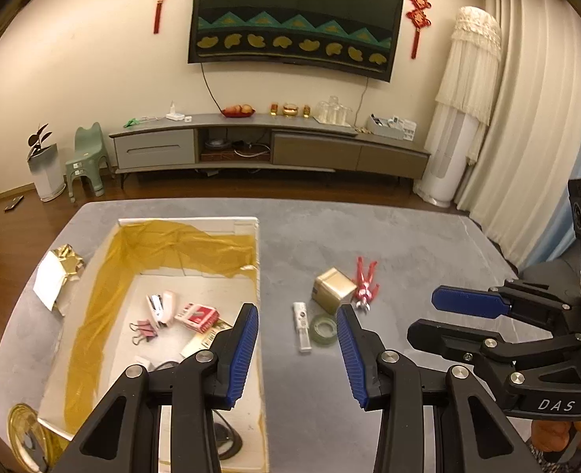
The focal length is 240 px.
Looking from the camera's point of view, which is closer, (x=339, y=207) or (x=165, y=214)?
(x=165, y=214)

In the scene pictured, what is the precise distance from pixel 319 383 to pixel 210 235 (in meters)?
0.25

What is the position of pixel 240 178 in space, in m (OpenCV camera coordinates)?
(-0.361, -0.415, 1.692)

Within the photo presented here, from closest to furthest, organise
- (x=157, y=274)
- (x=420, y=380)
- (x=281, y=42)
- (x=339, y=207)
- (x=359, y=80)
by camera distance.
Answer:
(x=420, y=380) → (x=157, y=274) → (x=339, y=207) → (x=281, y=42) → (x=359, y=80)

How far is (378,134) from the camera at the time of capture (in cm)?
165.7

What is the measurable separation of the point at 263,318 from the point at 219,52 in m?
1.63

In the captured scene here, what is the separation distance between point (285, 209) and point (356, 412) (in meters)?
0.46

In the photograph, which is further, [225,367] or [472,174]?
[472,174]

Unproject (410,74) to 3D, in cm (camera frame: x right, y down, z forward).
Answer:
(94.6, -131.4, 146.0)

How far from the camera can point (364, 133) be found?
63.38 inches

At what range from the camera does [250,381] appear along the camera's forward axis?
26.4 centimetres

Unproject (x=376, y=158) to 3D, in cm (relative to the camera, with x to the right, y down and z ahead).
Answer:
(58.7, -54.3, 154.4)

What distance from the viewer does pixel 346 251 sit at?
485 millimetres

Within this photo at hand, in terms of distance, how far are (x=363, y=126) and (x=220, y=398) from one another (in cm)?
202.4

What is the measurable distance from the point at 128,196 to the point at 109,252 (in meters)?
1.48

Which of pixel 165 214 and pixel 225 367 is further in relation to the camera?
pixel 165 214

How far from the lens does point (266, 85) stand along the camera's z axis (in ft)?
4.87

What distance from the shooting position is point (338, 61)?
1.32 metres

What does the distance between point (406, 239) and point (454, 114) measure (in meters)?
1.51

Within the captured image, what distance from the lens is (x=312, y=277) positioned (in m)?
0.42

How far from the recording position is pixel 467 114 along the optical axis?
4.100 feet

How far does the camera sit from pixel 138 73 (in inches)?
47.56

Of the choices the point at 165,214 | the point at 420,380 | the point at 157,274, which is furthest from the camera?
the point at 165,214
